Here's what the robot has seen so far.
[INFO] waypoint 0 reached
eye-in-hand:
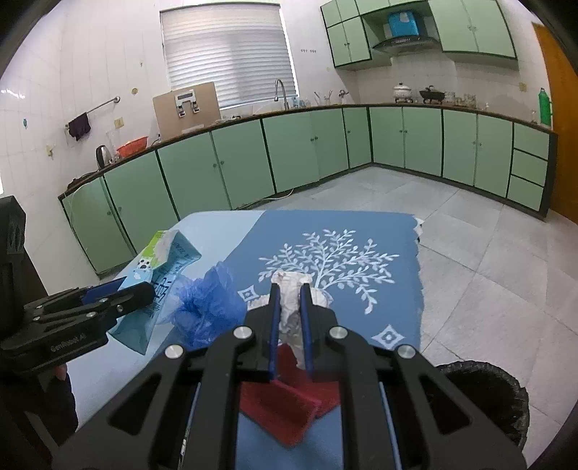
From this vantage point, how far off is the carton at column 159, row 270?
17.5 centimeters

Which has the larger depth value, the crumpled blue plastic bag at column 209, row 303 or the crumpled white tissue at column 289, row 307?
the crumpled blue plastic bag

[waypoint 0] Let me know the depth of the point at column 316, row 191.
201.3 centimeters

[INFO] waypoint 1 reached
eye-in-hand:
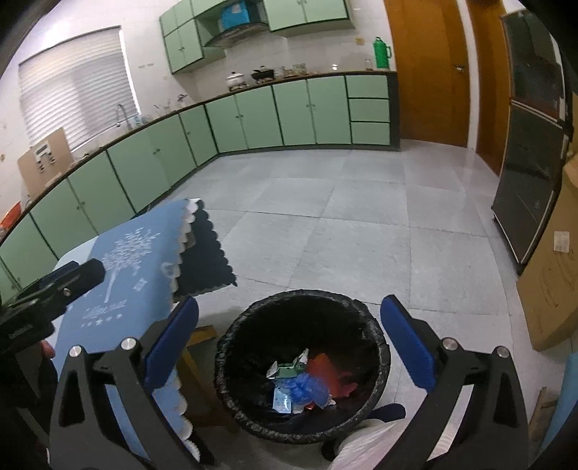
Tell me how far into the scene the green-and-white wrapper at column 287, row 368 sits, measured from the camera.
51.6 centimeters

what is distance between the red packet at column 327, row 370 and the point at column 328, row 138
200.1 centimeters

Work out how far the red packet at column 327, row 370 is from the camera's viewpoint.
49.6 centimeters

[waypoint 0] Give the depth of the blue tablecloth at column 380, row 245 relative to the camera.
33.4 centimeters

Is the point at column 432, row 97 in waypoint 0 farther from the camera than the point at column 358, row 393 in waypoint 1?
yes

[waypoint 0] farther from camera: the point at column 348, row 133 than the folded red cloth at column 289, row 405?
yes

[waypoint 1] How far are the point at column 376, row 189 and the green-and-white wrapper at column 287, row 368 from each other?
119.2 centimeters

